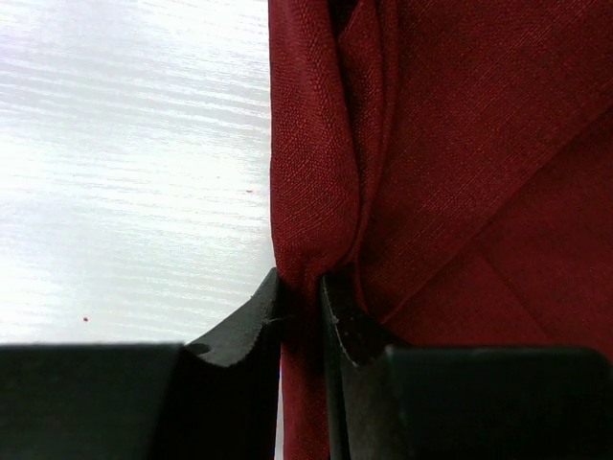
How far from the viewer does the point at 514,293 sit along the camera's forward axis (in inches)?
5.90

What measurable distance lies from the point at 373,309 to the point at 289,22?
11.0cm

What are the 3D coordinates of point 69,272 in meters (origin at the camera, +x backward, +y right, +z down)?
(-0.163, -0.104, 0.020)

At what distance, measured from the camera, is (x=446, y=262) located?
0.146 metres

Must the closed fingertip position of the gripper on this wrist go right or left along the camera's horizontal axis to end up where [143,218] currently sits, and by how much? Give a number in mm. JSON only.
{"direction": "left", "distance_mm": 65}

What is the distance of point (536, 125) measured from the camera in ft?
0.433

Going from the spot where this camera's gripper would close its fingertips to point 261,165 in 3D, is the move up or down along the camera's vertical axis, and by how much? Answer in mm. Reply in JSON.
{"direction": "up", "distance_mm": 45}

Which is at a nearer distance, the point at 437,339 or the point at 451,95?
the point at 451,95

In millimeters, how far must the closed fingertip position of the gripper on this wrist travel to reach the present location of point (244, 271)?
25

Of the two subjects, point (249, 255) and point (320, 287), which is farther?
point (249, 255)

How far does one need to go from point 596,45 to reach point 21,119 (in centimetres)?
21.4

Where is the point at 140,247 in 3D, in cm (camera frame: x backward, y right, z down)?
(-15.9, -7.0, 0.9)

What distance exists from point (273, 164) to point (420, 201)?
0.057 metres

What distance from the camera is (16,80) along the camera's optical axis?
14.5 centimetres

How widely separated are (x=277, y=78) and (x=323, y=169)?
36 mm

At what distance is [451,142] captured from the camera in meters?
0.135

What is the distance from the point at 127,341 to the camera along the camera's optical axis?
17.0 centimetres

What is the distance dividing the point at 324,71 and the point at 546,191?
0.095 m

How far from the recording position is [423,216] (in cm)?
14.1

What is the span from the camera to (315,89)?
4.81 inches

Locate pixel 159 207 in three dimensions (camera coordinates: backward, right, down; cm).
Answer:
(-15.4, -6.0, -0.8)

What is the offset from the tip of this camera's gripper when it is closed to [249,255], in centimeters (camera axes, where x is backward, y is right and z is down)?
(-0.7, -2.1, -0.9)

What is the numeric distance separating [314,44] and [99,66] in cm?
8.5

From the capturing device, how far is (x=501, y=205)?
0.140 m
